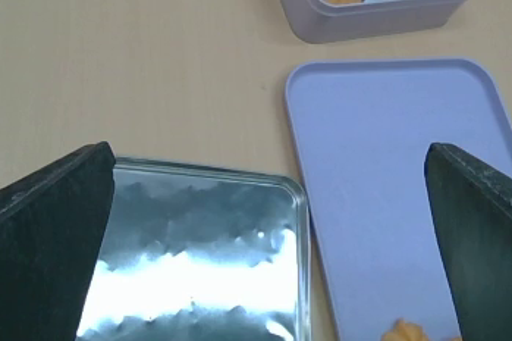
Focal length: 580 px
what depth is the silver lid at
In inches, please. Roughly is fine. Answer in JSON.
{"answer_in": 15}
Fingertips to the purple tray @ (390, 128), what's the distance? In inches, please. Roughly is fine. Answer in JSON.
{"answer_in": 15}
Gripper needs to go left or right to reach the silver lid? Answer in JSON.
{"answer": "left"}
